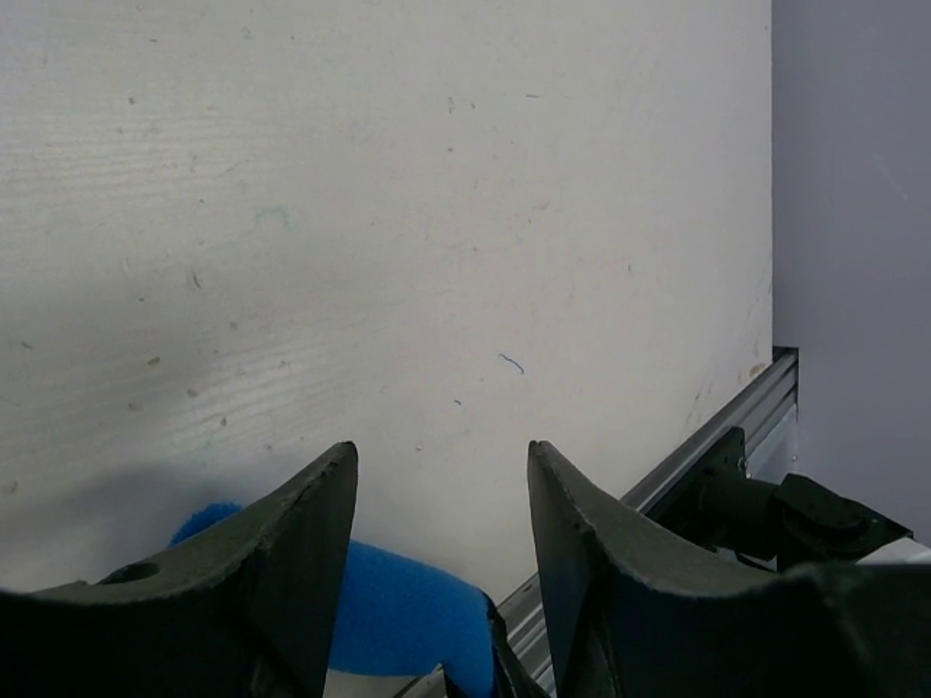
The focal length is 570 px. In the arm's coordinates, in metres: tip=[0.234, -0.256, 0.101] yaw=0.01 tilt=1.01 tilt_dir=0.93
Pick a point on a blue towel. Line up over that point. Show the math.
Blue towel: pixel (409, 618)
Spot straight below the gripper: (278, 399)
Offset right in the image ≈ 0.016 m
Offset up in the image ≈ -0.070 m
Image right, in the arm's axes = (cos(yaw), sin(yaw)) = (cos(0.01), sin(0.01)) = (1.000, 0.010)
Image up, in the arm's axes = (-sin(yaw), cos(yaw)) = (-0.010, 1.000)
Move = offset right × image right + offset up × image up = 0.016 × (1.000, 0.010) + (-0.070) × (-0.010, 1.000) = (0.017, -0.070) m
Target = tip + move = (0.234, -0.256) + (0.017, -0.070) = (0.251, -0.326) m
Length of the move = √(0.017² + (-0.070)²) = 0.072 m
Already lined up (within 0.02 m)? 0.072 ≥ 0.02, so no
